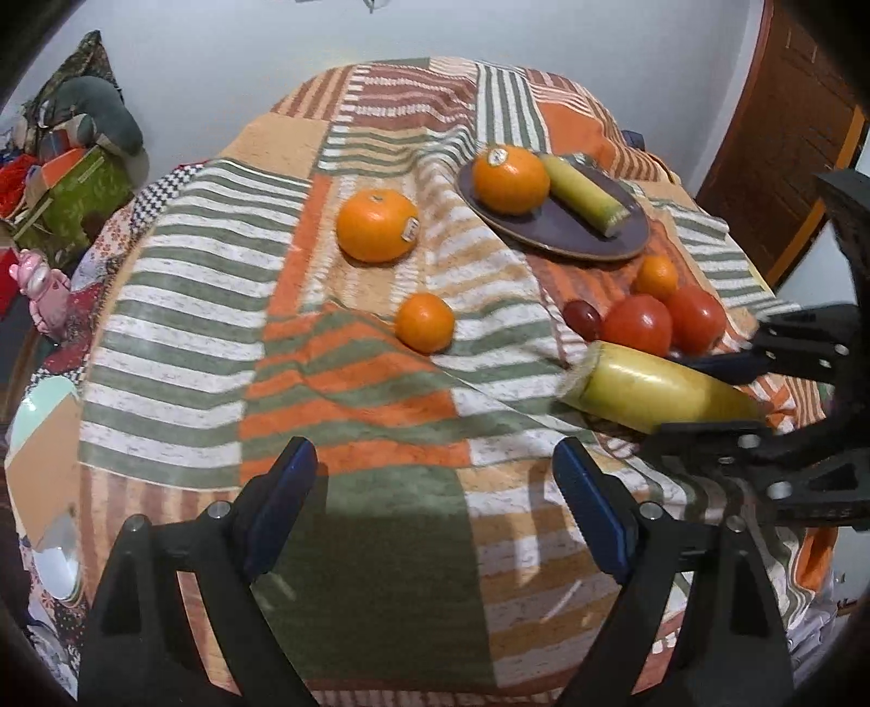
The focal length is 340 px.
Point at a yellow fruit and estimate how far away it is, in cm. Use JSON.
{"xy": [424, 317], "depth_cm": 17.7}
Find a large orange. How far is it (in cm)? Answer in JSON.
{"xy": [379, 222], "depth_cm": 21.8}
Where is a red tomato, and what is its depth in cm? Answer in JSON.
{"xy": [639, 322], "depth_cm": 15.8}
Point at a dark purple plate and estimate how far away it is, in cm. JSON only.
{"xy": [551, 227], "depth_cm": 26.5}
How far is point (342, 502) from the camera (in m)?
0.125
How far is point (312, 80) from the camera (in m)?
0.341
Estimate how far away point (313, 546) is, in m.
0.114
